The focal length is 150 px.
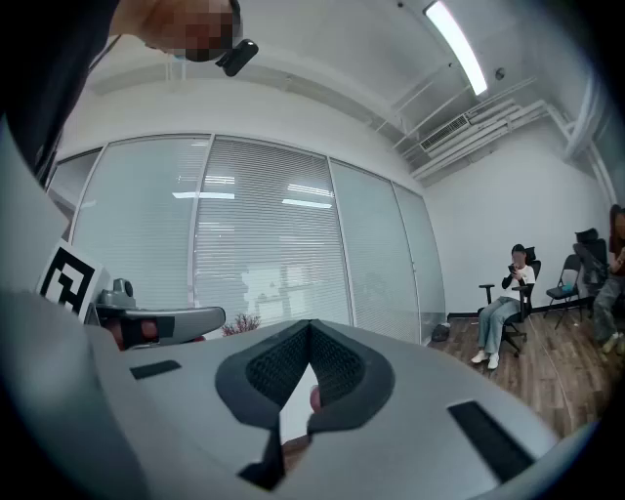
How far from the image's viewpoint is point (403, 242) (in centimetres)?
167.0

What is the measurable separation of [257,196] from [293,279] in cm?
65.2

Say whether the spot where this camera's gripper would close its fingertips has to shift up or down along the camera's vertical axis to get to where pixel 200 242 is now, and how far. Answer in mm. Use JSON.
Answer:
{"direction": "up", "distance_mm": 84}

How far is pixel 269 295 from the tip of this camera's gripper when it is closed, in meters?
0.83

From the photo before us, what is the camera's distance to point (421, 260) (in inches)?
69.77

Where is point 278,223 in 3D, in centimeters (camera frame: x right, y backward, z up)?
(-24.1, -102.8, 17.7)

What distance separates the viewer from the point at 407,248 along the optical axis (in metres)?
1.67

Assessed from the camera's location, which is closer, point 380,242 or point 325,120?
point 380,242

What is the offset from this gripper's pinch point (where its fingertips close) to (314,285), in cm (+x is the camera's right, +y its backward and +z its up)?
(2.3, -90.8, -21.3)

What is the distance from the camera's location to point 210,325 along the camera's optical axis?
113 mm

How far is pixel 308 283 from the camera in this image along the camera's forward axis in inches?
39.23

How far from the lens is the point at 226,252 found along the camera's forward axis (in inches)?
32.34

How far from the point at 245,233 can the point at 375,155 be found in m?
2.31

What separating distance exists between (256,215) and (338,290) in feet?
2.66

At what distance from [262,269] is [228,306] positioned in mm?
300

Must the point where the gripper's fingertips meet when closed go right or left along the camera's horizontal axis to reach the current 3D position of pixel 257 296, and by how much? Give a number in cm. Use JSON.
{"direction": "left", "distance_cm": 32.4}

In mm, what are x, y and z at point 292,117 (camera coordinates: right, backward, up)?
(-253, -1489, 1638)

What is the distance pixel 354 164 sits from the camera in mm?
1647

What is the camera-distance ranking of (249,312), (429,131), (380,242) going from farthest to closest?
(429,131) → (380,242) → (249,312)

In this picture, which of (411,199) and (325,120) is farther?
(411,199)

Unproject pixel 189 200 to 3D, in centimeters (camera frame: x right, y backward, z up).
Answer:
(-81.2, -78.6, 31.3)

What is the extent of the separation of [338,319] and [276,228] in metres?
0.80

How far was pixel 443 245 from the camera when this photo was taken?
2102mm

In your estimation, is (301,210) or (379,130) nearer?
(301,210)

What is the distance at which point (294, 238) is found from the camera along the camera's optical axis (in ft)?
3.44

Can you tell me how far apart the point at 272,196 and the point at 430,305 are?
2.30m

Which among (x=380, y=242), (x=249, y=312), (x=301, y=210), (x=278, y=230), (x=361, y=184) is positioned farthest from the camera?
(x=361, y=184)
